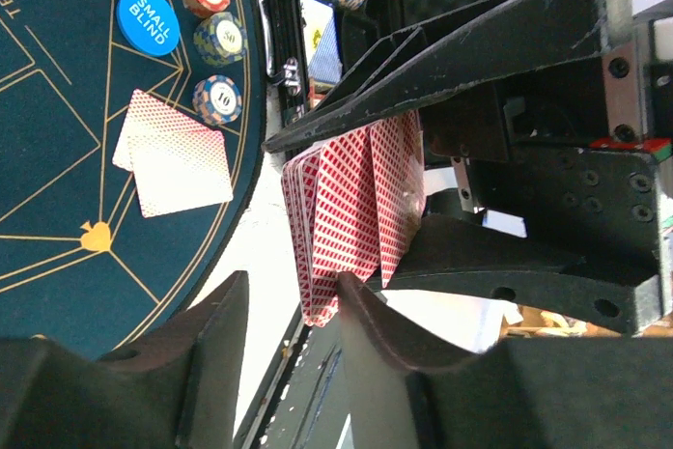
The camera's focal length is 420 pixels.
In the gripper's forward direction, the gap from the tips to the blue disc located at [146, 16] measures 243 millimeters.
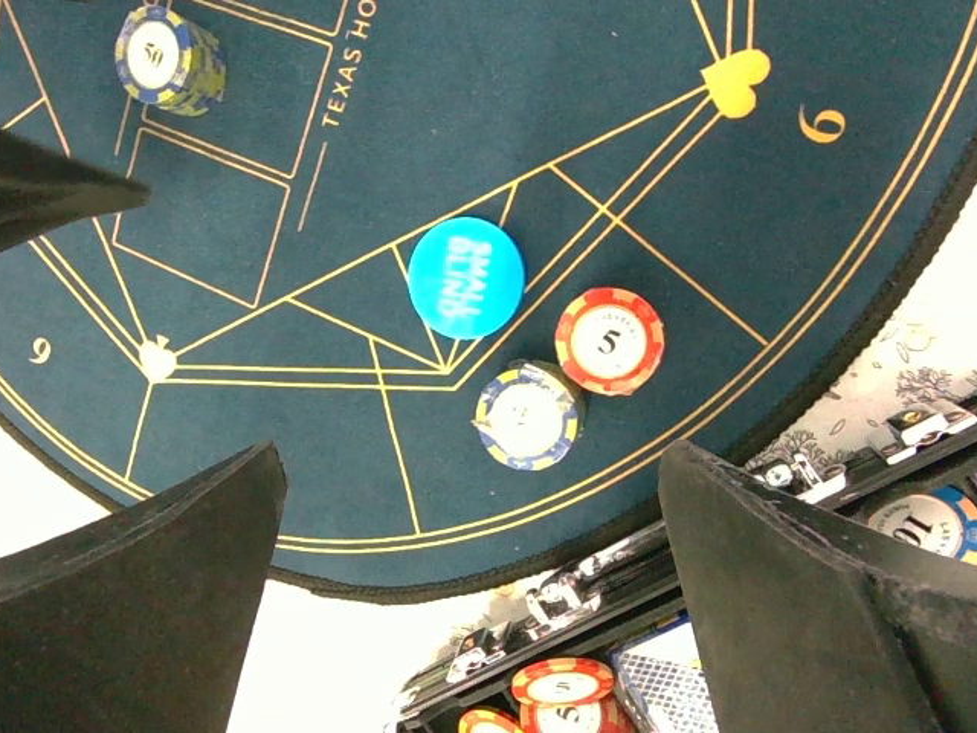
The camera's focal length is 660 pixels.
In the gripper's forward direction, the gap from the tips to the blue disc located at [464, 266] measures 127 millimeters.
